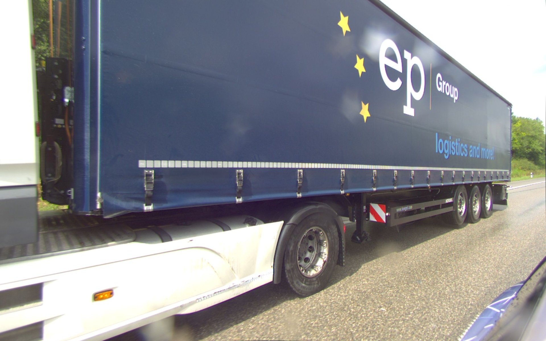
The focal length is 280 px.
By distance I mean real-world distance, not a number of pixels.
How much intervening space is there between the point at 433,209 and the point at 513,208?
243 inches

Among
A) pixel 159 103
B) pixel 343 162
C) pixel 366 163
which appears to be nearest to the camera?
pixel 159 103

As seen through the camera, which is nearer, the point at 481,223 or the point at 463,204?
the point at 463,204

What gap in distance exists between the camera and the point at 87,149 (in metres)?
1.85

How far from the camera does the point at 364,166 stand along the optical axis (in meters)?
3.94

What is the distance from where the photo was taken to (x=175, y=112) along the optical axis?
2.23 metres

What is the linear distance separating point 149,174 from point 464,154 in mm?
7377

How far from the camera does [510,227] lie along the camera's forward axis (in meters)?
7.12

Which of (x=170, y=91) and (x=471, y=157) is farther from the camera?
(x=471, y=157)

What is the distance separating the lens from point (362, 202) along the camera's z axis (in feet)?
15.8

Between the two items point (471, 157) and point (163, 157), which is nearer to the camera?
point (163, 157)

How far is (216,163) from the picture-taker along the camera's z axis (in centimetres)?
234

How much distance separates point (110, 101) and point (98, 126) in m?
0.18

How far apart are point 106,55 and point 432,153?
5492 millimetres

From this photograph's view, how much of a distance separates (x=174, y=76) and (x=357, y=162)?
260 cm

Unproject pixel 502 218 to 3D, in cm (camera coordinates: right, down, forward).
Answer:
(715, 150, 866)

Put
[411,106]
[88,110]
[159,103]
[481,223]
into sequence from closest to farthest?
1. [88,110]
2. [159,103]
3. [411,106]
4. [481,223]

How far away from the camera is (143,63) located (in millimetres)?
2143

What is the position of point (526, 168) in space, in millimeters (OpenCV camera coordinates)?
(59444, 371, 65244)

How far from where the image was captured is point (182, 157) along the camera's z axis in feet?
7.32

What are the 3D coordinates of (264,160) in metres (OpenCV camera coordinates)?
(-0.05, -0.06, 2.73)

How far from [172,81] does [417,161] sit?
457 centimetres

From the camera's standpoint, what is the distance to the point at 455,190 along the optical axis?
684 centimetres
